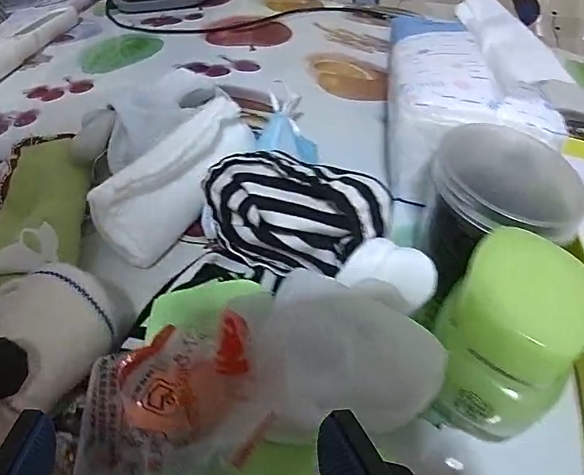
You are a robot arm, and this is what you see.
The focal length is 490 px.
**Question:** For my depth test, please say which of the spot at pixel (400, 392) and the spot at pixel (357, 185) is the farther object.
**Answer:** The spot at pixel (357, 185).

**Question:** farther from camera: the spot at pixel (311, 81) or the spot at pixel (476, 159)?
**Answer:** The spot at pixel (311, 81).

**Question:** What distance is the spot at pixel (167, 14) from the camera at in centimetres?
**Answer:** Roughly 50.9 cm.

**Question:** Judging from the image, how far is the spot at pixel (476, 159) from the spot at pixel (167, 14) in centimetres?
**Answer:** Roughly 44.4 cm.

